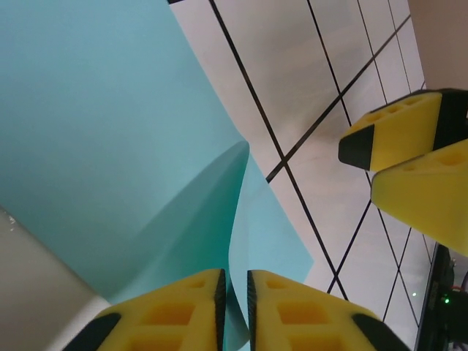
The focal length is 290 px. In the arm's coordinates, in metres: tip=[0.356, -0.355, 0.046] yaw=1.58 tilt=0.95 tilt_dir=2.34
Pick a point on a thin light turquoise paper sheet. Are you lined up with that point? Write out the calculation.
Thin light turquoise paper sheet: pixel (130, 173)
Spot straight below the gripper: (175, 268)
Offset right in the picture ≈ -0.022 m
Offset up in the picture ≈ 0.037 m
Picture right, in the arm's axes = (cos(yaw), sin(yaw)) = (cos(1.58), sin(1.58)) = (-0.009, 1.000)
Picture up, in the arm's axes = (-sin(yaw), cos(yaw)) = (-1.000, -0.009)
Move = offset right × picture right + offset up × picture up = -0.022 × (-0.009, 1.000) + 0.037 × (-1.000, -0.009) = (-0.037, -0.022) m
Goal = tip + move = (0.356, -0.355) + (-0.037, -0.022) = (0.319, -0.377) m
Distance to move = √((-0.037)² + (-0.022)²) = 0.043 m
Lined up (within 0.02 m)? 0.043 ≥ 0.02, so no
